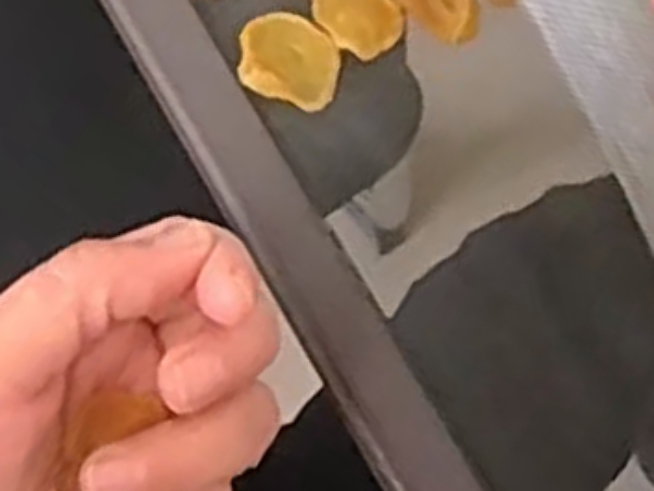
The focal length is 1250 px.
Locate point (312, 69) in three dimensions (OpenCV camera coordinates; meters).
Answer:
(-0.004, -0.051, 0.357)

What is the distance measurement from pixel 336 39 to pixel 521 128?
78.2 centimetres

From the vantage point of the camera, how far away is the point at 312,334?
34.9 cm

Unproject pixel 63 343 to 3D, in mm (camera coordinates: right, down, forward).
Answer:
(-55, 20, 262)

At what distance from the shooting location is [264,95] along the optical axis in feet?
1.164

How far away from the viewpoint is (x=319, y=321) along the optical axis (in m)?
0.348

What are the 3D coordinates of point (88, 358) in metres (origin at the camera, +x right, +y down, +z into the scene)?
(-0.055, 0.026, 0.290)

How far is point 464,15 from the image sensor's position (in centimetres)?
35.9

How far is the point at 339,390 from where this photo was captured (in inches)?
13.70

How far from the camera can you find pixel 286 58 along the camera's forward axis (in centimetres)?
35.8

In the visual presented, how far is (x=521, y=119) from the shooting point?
1.124 m

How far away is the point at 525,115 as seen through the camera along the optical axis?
1128mm

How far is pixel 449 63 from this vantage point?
113.3 centimetres
